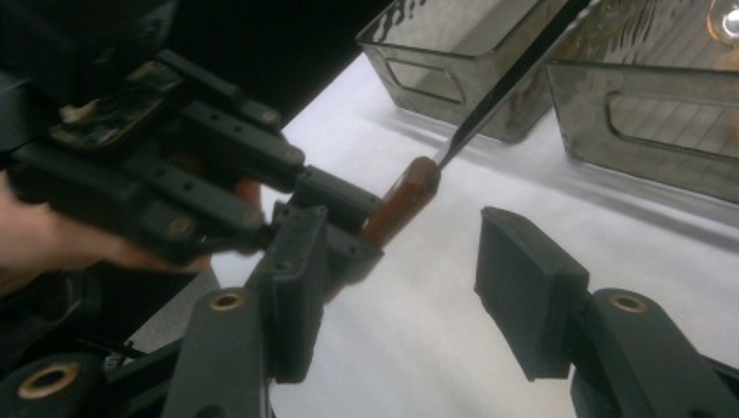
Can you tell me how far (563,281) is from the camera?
0.210ft

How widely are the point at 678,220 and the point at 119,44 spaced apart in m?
0.251

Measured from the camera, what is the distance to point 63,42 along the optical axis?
10.5 centimetres

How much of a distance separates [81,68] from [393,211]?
10.7 cm

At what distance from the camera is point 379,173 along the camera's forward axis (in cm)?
32.9

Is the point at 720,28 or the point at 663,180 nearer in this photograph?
the point at 663,180

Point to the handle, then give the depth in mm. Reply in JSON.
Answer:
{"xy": [401, 199], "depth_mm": 128}

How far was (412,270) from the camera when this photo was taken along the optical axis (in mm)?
250

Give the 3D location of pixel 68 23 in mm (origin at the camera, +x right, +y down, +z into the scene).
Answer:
(-83, -52, 105)

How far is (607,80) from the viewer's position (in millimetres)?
170

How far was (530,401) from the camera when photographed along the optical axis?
0.565ft

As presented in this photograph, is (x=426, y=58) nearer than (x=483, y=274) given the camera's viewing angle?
No

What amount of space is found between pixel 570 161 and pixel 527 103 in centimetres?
4.9

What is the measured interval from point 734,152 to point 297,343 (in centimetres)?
22.8

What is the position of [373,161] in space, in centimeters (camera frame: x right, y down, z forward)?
(0.5, -4.3, 34.3)

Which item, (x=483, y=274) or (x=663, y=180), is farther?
(x=663, y=180)

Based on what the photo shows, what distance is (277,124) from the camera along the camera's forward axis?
0.162m

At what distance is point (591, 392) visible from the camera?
0.201 ft
